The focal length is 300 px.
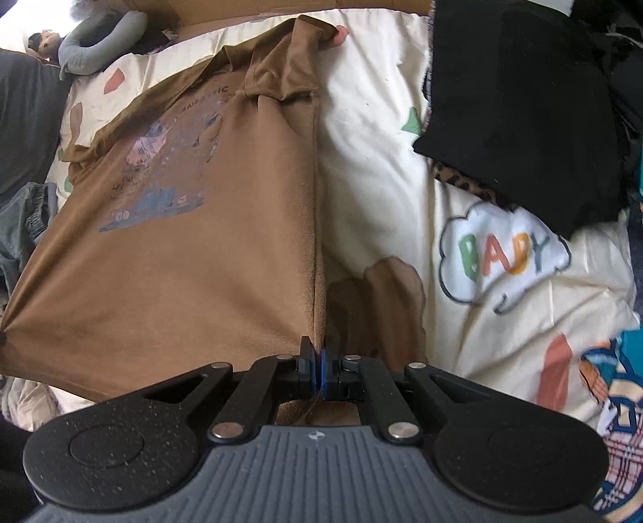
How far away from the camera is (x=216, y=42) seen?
0.477 meters

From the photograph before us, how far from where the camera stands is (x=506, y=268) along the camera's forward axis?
0.274 meters

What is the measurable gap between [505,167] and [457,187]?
61mm

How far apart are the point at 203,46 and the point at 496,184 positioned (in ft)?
2.142

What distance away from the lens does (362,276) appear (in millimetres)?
312

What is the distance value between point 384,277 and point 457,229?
0.095m

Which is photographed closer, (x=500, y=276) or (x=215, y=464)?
(x=215, y=464)

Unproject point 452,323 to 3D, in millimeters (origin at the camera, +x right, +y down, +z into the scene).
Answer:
(128, 48, 269)

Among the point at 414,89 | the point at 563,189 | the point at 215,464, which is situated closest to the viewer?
the point at 215,464

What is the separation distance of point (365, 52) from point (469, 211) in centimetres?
30.3

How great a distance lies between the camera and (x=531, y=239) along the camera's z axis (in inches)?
10.65

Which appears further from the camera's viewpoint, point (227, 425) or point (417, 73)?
point (417, 73)

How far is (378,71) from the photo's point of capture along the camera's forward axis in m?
0.358

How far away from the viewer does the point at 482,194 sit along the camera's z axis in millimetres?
281

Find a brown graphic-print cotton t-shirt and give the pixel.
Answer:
[192, 250]

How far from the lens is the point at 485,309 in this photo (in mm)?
268

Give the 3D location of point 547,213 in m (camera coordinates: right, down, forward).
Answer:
(0.246, -0.066, 0.251)

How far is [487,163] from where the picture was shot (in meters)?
0.261
